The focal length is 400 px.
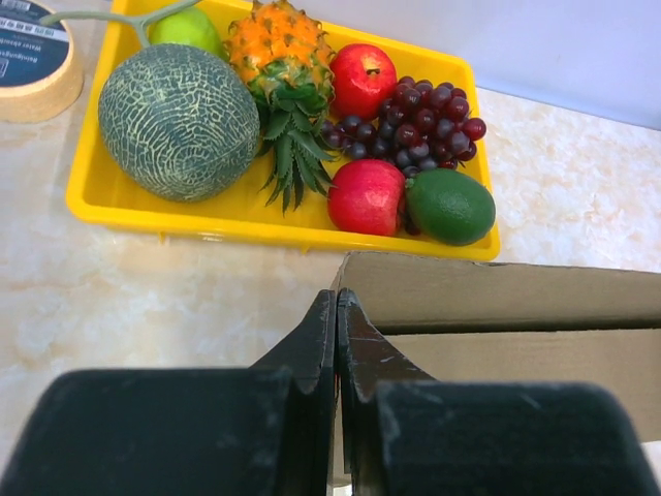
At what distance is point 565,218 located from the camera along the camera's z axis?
52.1 cm

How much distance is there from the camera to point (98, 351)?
0.314 metres

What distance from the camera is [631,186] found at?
586 millimetres

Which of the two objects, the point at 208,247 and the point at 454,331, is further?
the point at 208,247

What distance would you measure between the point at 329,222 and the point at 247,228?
11.0 cm

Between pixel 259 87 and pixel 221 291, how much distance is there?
18.2 centimetres

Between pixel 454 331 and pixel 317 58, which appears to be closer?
pixel 454 331

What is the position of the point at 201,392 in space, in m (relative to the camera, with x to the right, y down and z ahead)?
(-0.011, 0.012, 0.033)

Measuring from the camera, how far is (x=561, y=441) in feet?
0.099

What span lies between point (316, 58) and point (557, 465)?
378 millimetres

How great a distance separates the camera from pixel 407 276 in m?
0.177

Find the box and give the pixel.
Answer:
(497, 295)

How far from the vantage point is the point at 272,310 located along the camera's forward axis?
0.366 m

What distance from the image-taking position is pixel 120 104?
271mm

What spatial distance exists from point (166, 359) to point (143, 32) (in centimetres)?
28.1

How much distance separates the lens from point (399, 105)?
1.269 ft

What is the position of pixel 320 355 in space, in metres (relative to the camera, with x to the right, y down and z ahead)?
(-0.003, 0.023, 0.086)

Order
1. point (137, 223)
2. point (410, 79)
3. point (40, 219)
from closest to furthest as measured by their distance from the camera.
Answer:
point (137, 223), point (40, 219), point (410, 79)
